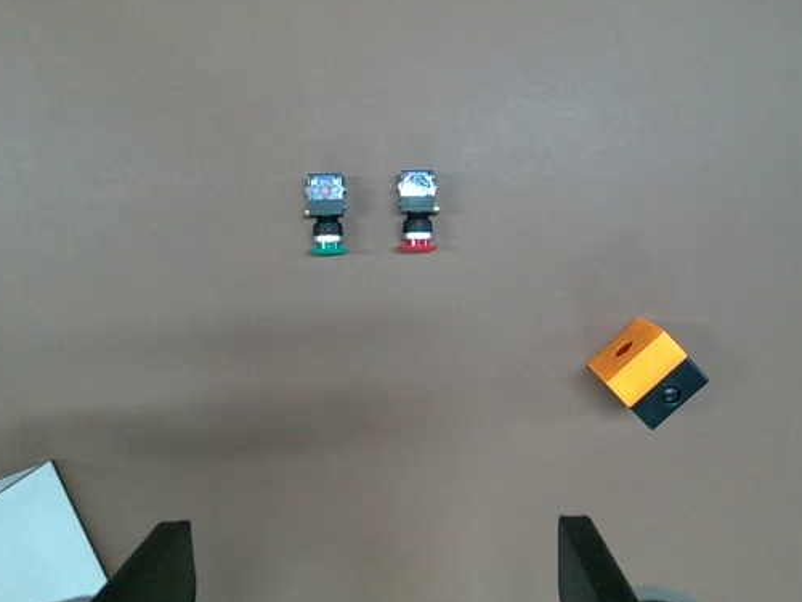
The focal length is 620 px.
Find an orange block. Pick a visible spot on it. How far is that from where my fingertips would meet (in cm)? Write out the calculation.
Where the fingertips would meet: at (376, 528), depth ≈ 16.4 cm
Orange block: at (640, 357), depth ≈ 56.6 cm
Forward = object depth − fingertip depth = 56.6 − 16.4 = 40.2 cm
Right of the fingertips ≈ 21.5 cm
Down from the fingertips ≈ -1.0 cm
Distance = √(forward² + right² + down²) = √(40.2² + 21.5² + (-1.0)²) = 45.6 cm
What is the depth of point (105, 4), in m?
0.605
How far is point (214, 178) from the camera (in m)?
0.629
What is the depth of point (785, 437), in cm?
65.3
